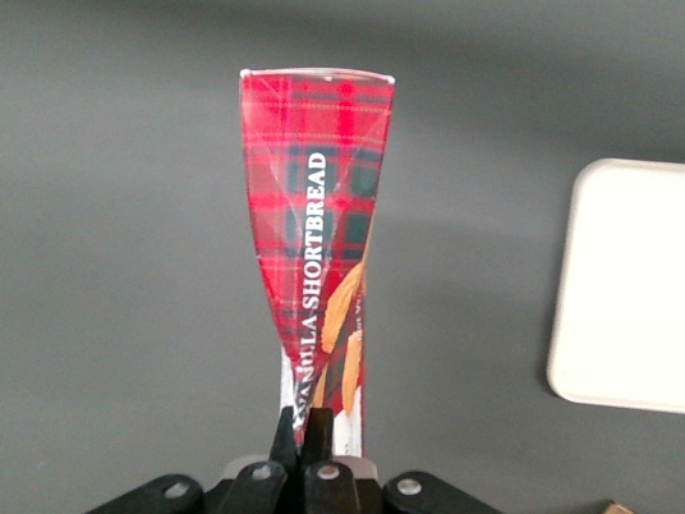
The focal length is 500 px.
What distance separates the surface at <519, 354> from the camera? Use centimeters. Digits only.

55

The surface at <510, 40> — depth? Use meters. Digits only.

0.51

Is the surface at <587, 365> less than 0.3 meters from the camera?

No

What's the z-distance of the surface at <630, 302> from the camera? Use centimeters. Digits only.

54

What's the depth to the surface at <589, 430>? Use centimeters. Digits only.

56

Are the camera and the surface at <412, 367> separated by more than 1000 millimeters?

No

